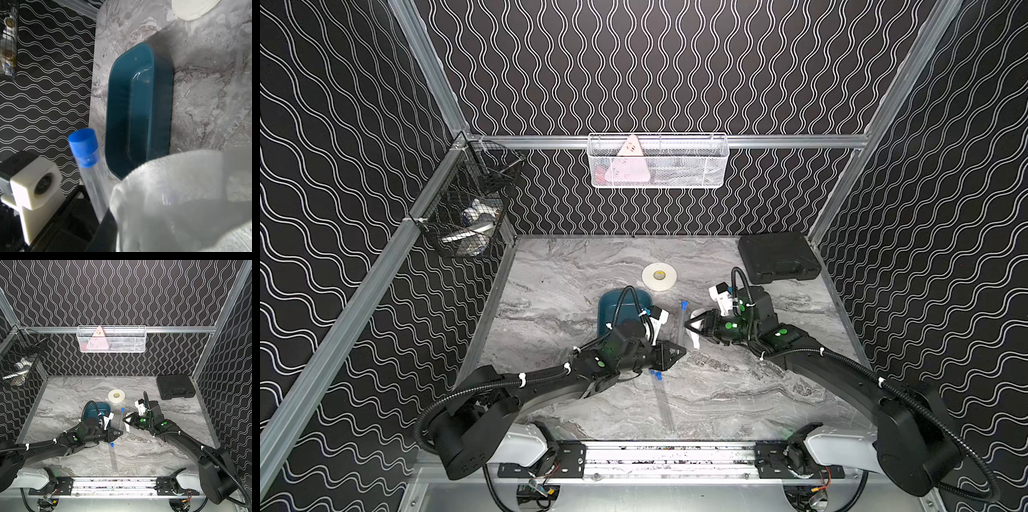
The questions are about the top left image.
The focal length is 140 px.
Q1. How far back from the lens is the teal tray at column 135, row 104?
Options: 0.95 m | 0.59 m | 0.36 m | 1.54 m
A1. 0.36 m

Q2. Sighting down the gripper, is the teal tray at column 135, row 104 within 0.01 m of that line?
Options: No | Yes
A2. No

